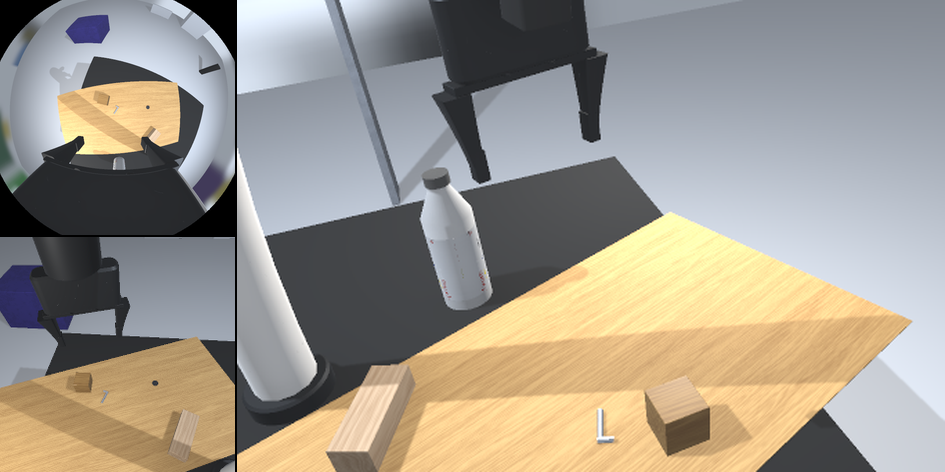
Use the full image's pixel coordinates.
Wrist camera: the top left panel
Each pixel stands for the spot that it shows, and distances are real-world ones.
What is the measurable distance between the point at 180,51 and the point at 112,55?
4.811ft

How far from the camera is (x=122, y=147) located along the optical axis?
400mm

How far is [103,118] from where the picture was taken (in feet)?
1.25

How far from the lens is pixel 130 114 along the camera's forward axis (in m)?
0.38

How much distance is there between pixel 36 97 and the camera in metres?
1.07

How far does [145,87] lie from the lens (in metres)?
0.36

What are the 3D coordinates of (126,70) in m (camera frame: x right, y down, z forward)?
(0.044, -0.233, 0.348)

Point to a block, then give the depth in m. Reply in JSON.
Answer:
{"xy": [103, 99], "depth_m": 0.327}

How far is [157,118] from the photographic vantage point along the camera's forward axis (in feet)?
1.24

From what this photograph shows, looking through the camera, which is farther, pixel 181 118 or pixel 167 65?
pixel 167 65

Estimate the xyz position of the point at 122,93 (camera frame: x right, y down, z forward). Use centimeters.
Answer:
(2.0, -11.0, 36.4)

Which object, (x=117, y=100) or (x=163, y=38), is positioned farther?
(x=163, y=38)

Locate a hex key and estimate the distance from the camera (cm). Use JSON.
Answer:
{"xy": [116, 109], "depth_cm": 36.9}

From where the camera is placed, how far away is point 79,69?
101.2cm

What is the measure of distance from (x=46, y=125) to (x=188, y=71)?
2.97 metres

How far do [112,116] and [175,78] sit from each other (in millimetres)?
1348

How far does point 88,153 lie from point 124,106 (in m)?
0.33

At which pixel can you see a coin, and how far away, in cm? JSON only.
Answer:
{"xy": [148, 107], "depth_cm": 36.9}

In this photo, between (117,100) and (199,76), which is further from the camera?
(199,76)

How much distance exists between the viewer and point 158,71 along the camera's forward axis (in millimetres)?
1002
